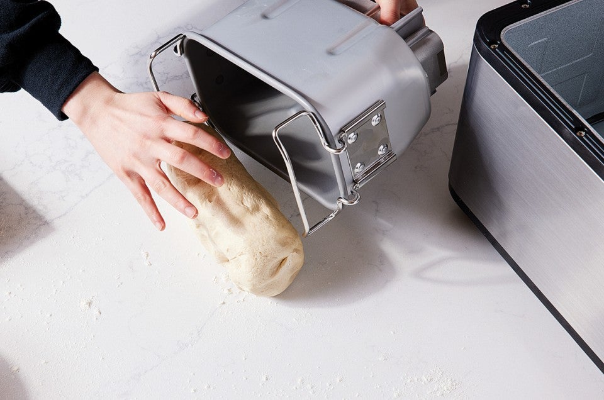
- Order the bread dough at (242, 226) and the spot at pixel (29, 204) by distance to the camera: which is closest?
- the bread dough at (242, 226)
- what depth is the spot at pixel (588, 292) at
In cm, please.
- 91.6cm
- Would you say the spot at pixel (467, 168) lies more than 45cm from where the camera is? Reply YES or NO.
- YES
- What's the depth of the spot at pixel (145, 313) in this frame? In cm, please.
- 104.2cm
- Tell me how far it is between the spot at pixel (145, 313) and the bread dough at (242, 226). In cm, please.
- 16.4cm
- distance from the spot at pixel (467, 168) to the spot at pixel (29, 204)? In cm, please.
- 52.4cm
